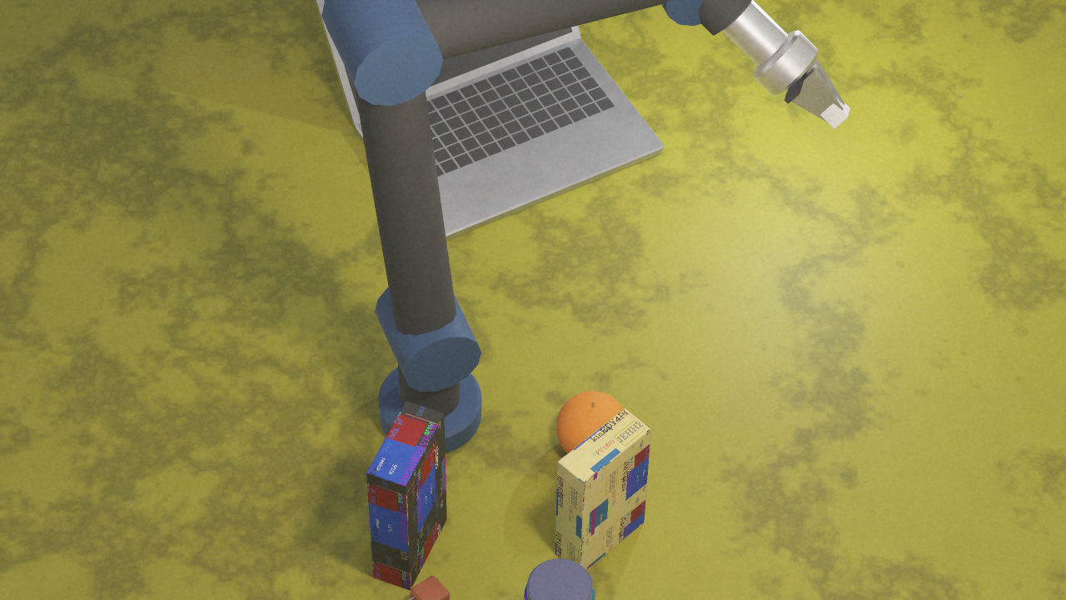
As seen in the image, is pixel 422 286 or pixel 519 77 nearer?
pixel 422 286

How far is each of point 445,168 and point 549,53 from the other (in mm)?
224

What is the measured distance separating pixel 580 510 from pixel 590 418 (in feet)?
0.514

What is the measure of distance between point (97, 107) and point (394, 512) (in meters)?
0.783

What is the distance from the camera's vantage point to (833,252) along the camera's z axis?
3.052 m

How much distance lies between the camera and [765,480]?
284.9 cm

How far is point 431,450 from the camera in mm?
2667

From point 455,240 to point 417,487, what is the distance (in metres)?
0.474

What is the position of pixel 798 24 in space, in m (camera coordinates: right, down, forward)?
(0.325, -0.337, 3.283)

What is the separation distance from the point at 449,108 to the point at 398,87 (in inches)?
29.45

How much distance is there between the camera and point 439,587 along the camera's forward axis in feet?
8.951

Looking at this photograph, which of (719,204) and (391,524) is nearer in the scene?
(391,524)

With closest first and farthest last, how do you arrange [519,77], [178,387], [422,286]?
[422,286] < [178,387] < [519,77]

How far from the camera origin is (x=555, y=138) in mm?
3142

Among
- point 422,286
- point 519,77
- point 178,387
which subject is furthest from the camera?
point 519,77

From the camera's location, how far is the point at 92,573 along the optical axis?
9.076 feet

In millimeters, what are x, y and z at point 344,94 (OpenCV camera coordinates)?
(-221, -241, 3144)

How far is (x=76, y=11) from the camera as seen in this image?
10.776 ft

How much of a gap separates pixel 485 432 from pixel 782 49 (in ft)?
1.717

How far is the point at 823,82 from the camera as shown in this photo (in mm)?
2757

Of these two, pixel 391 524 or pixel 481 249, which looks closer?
pixel 391 524

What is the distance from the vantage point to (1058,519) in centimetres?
282.1

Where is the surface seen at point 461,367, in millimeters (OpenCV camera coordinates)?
(-74, 70, 2777)
